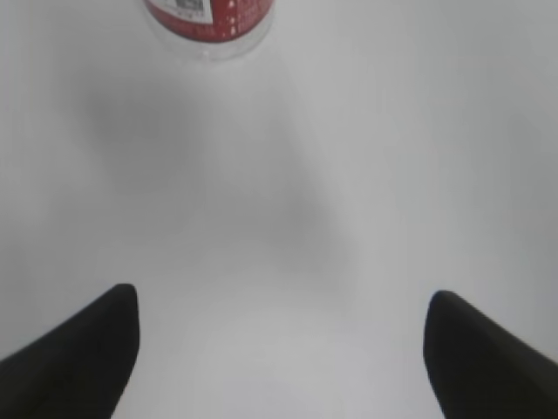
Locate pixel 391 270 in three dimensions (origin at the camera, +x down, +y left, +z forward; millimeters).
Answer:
(39, -58, 223)

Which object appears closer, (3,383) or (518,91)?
(3,383)

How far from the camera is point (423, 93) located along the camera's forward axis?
234 mm

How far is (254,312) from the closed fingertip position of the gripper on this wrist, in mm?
100

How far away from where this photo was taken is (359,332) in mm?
219

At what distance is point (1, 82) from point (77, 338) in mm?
180

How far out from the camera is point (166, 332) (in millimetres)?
211

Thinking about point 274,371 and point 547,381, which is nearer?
point 547,381

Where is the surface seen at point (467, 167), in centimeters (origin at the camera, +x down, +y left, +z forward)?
(-1.5, -10.2, 23.2)

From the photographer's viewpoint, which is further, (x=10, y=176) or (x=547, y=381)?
(x=10, y=176)

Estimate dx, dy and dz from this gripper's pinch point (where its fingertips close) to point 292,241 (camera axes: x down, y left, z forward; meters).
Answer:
(-0.008, -0.005, 0.100)

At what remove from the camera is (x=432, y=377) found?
0.381 ft

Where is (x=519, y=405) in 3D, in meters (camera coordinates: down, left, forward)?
(0.038, -0.044, 0.078)

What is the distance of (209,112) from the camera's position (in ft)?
0.729

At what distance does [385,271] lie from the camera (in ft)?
0.732

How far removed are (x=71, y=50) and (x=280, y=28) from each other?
10.7 cm

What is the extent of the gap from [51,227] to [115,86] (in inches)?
3.00

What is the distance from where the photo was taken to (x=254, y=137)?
0.223 metres

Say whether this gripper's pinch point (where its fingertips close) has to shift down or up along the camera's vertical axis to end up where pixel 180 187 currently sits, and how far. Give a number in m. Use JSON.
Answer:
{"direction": "up", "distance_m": 0.036}

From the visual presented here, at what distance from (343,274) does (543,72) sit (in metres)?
0.160

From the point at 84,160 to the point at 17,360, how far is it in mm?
150

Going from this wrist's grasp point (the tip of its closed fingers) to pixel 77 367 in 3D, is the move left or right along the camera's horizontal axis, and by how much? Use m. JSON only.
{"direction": "left", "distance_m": 0.042}

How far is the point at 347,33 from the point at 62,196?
0.170 metres

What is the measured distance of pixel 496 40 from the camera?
24.1 centimetres

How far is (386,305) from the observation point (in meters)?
0.222
